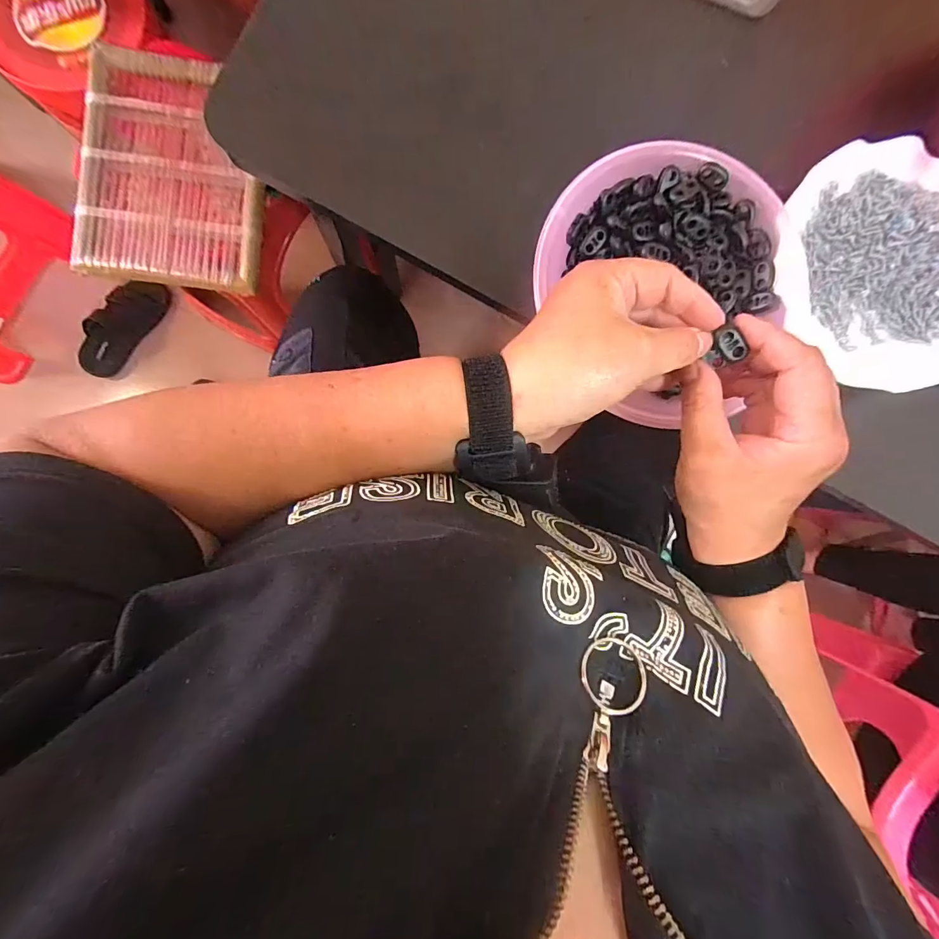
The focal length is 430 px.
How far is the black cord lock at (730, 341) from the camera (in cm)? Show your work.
Edges: (730, 322), (730, 364)
True span ≈ 2.3 cm
Span in the image = 364 - 322 = 42 px
Distance from the camera = focal length * true span / span in the image = 430 * 2.3 / 42 = 23.5 cm
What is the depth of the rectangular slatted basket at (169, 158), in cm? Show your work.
Edges: (166, 54), (166, 285)
True span ≈ 31.0 cm
Span in the image = 285 - 54 = 231 px
Distance from the camera = focal length * true span / span in the image = 430 * 31.0 / 231 = 57.7 cm
